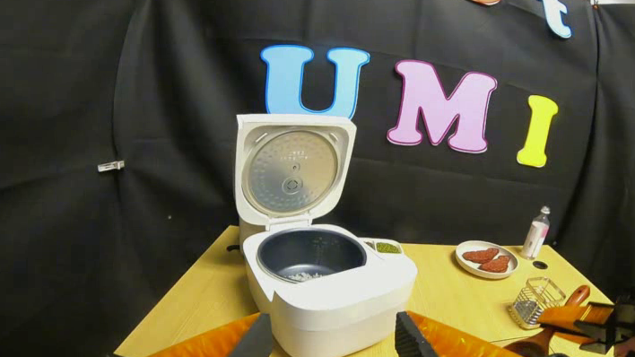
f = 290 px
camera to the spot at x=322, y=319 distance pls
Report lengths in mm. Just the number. 332
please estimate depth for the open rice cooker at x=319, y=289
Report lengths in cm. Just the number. 36.7
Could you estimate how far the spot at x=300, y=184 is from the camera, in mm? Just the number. 593
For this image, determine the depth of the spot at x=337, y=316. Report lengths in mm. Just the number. 339
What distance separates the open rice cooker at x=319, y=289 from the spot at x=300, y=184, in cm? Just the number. 27.9
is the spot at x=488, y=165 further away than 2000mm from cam no
